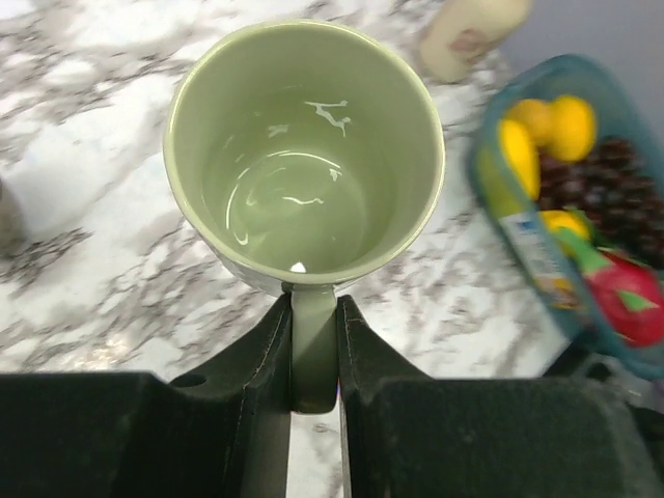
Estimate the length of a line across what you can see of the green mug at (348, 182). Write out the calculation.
Physical span ~ 8.5 cm
Opposite edges: (219, 256), (441, 131)
Span in the image = sqrt((441 - 219)**2 + (256 - 131)**2) = 255 px
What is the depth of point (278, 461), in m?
0.091
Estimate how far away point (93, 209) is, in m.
0.341
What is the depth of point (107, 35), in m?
0.375
